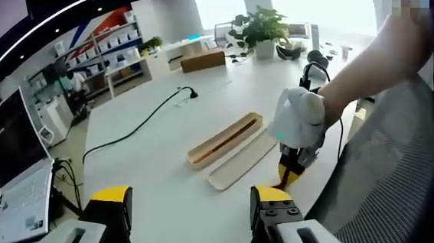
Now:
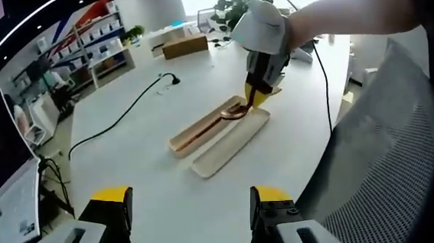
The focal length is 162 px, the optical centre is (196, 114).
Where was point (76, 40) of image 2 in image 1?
[94, 47]
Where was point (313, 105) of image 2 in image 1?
hidden
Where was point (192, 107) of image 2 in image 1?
[210, 121]
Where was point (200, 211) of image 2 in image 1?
[214, 221]
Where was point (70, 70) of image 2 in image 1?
[87, 76]
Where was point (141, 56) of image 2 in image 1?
[158, 68]
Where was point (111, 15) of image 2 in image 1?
[129, 25]
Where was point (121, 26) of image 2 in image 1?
[139, 36]
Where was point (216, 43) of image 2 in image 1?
[233, 59]
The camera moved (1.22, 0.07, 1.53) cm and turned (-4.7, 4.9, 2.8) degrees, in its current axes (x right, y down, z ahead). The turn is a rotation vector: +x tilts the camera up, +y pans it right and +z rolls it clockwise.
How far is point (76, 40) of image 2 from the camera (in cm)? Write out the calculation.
Match in image 1: (94, 47)
Lens distortion: too large to triangulate
Depth by eye ≈ 374.5 cm
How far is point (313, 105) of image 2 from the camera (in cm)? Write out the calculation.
Match in image 1: hidden, so can't triangulate
Depth by eye ≈ 37.8 cm
